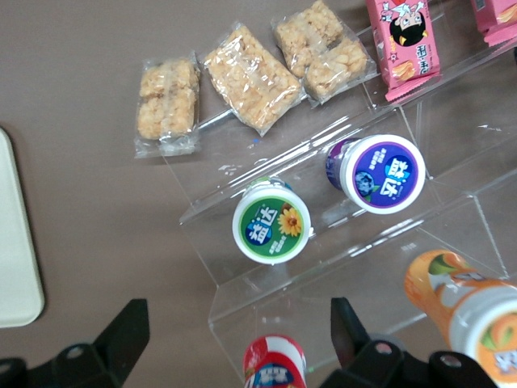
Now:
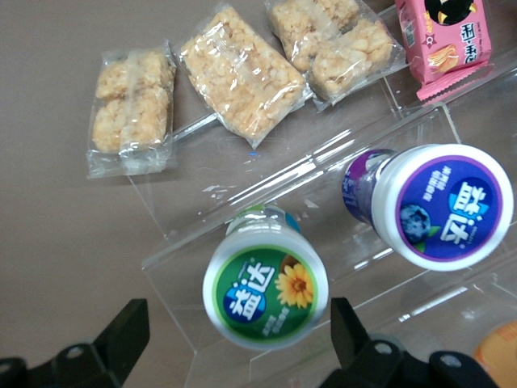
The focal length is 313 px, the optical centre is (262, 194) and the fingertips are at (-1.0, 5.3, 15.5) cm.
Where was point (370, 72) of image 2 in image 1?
[350, 79]
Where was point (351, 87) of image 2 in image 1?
[336, 91]
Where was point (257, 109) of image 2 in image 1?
[264, 106]
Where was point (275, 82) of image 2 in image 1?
[278, 86]
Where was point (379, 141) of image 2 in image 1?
[353, 131]
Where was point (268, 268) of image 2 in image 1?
[273, 210]
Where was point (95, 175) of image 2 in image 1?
[140, 155]
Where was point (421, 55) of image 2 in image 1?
[387, 68]
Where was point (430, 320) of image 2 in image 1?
[380, 252]
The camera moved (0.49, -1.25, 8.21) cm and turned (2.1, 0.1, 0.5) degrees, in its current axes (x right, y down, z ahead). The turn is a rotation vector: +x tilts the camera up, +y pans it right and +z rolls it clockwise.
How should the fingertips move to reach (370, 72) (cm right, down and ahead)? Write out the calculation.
In image 1: (350, 79)
Lens distortion: small
Without the rotation = (350, 79) rotated by (-2.1, -0.1, -0.5) degrees = (347, 91)
Disparity in x = 347 - 370 = -23 px
Pixels from centre = 347 - 262 = 85 px
Depth = (focal length * move right - pixels from centre * move ahead) / disparity = (313 * 0.49 - 85 * 8.21) / (-23) = (153.37 - 697.85) / (-23) = -544.48 / (-23) = 23.7 cm
Right of the camera ~ 8.3 cm
Down from the camera ~ -9.4 cm
Offset = (right, down, depth) - fingertips = (8.3, -9.4, 23.7) - (-1.0, 5.3, 15.5) = (9.3, -14.7, 8.2) cm
Between the fingers? no
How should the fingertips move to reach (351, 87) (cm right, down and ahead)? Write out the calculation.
In image 1: (336, 91)
Lens distortion: small, but the point shifts too little to triangulate reliably
Depth by eye ~ 23.8 cm
Right of the camera = (x - centre x) * depth / focal length = (351 - 262) * 23.8 / 313 = 6.8 cm
Down from the camera = (y - centre y) * depth / focal length = (87 - 194) * 23.8 / 313 = -8.1 cm
Offset = (right, down, depth) - fingertips = (6.8, -8.1, 23.8) - (-1.0, 5.3, 15.5) = (7.8, -13.4, 8.3) cm
Between the fingers? no
